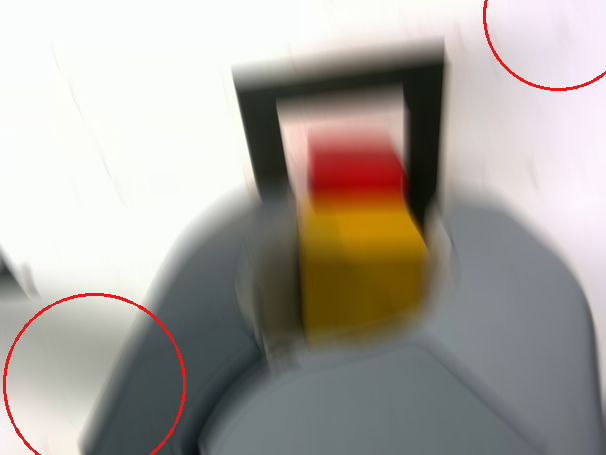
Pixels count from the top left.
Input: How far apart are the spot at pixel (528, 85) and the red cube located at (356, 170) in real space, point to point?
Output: I'd say 9.4 centimeters.
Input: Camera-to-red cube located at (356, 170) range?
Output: Depth: 15.8 centimeters.
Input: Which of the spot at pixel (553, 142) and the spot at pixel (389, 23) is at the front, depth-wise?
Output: The spot at pixel (389, 23) is the nearer one.
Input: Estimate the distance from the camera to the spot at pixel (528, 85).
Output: Its depth is about 17.4 centimeters.
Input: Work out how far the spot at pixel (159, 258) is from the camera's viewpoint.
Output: The spot at pixel (159, 258) sits about 23.1 centimeters away.
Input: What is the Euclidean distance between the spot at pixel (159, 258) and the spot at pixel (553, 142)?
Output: Approximately 22.7 centimeters.
